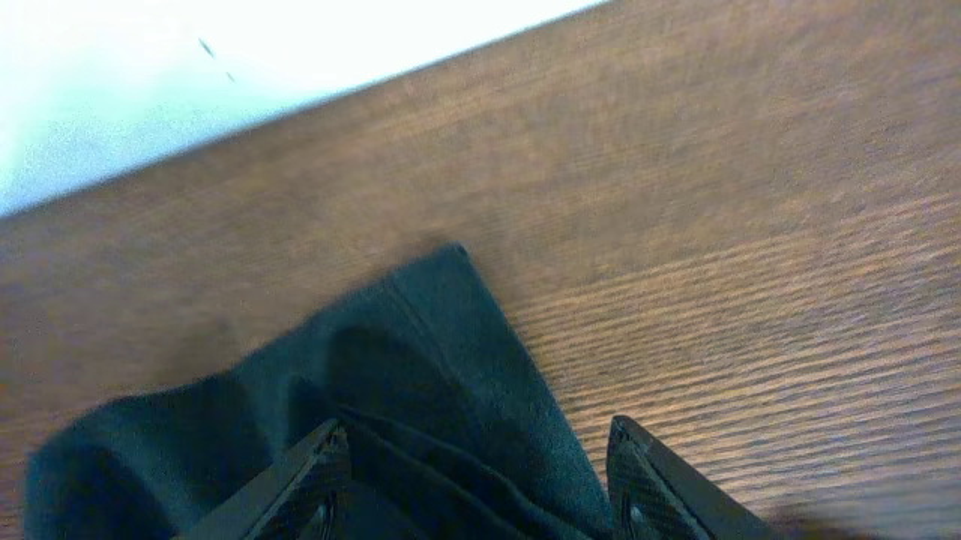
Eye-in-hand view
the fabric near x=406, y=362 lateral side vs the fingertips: left
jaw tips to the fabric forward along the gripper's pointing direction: 3.9 cm
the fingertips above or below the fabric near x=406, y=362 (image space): below
